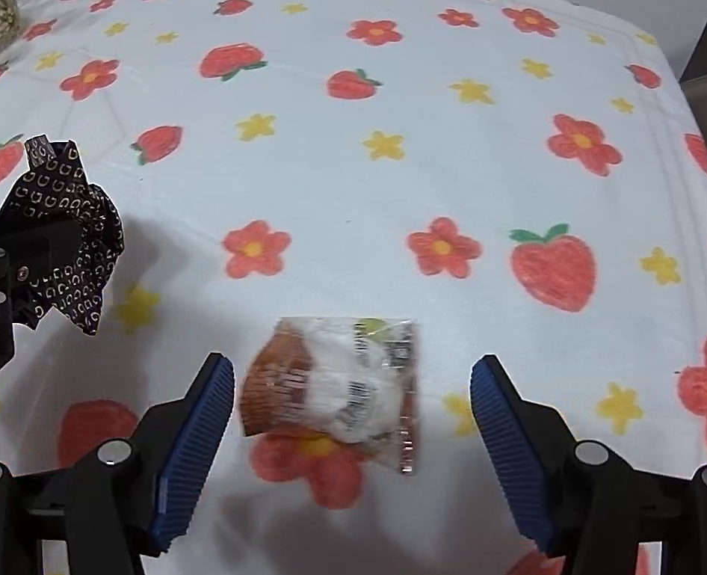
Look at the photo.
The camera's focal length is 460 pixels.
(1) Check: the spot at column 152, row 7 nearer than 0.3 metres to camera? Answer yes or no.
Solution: no
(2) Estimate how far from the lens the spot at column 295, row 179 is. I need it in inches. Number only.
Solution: 9.6
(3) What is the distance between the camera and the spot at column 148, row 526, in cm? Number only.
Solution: 6.5
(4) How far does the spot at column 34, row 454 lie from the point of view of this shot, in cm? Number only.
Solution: 16.6
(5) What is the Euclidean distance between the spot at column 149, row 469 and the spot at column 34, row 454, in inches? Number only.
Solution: 5.8
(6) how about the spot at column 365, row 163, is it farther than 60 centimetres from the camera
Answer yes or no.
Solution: no
